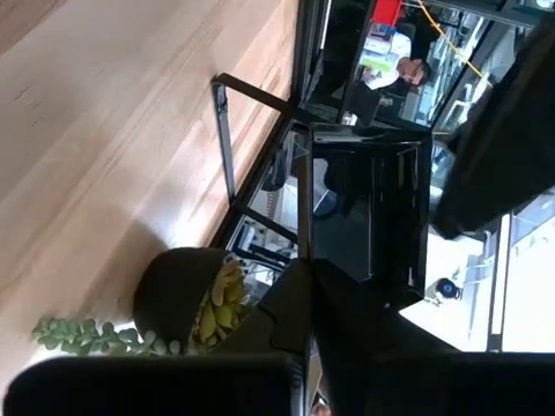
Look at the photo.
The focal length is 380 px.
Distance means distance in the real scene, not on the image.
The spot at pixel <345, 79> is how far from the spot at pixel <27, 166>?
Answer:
I get 2.657 m.
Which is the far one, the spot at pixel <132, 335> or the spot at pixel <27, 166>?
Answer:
Looks like the spot at pixel <132, 335>.
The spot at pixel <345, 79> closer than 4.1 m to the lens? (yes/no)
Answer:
yes
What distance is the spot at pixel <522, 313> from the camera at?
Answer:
It's about 2.836 m away.
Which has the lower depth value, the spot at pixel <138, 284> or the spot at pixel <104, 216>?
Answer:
Pretty sure it's the spot at pixel <104, 216>.
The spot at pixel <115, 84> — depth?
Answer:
Estimated at 0.188 m.
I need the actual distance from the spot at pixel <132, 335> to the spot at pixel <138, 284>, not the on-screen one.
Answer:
0.046 m
